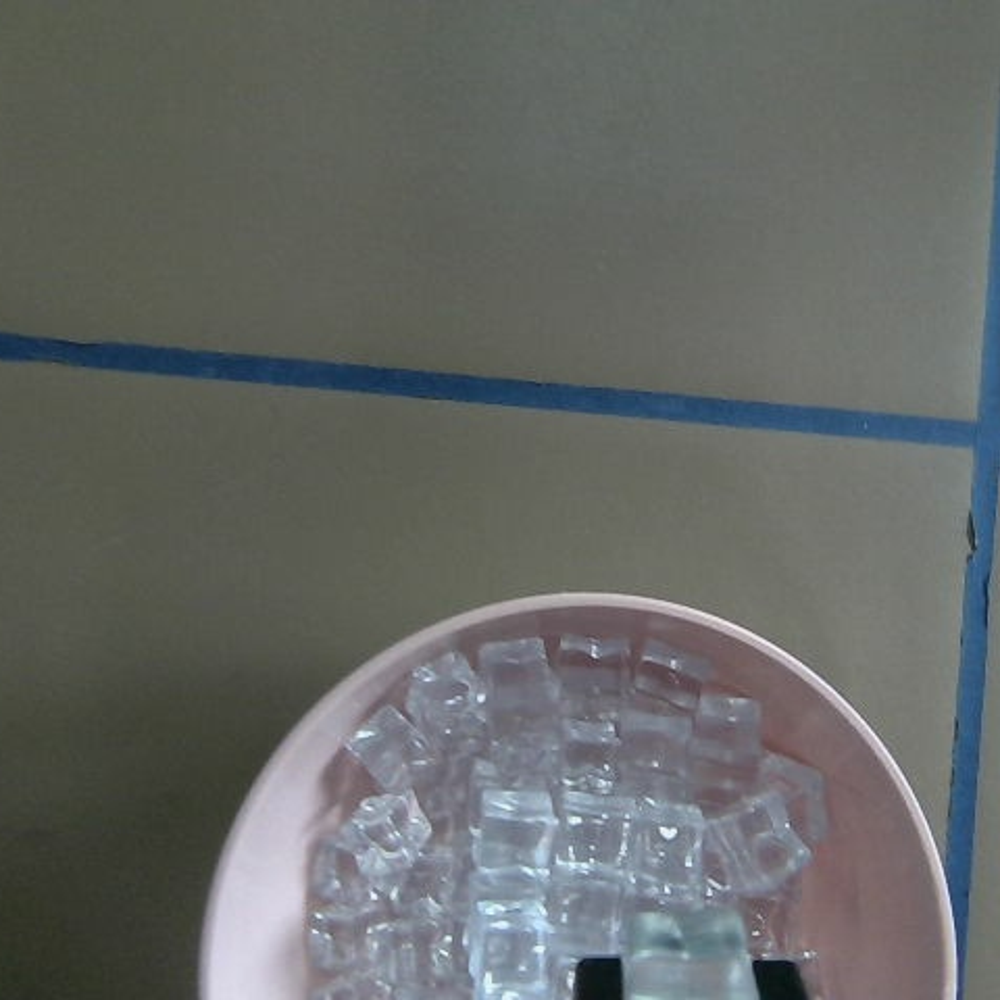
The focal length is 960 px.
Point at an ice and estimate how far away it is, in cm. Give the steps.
Pixel: (515, 834)
Edges: (481, 827), (556, 831)
Size in pixels = √((556 − 481)² + (831 − 827)²) = 75 px
True size ≈ 2.3 cm
Distance from the camera = focal length × true size / size in pixels = 960 × 2.3 / 75 = 29.4 cm
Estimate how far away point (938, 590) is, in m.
0.365
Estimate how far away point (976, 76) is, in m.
0.370
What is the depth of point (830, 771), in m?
0.302
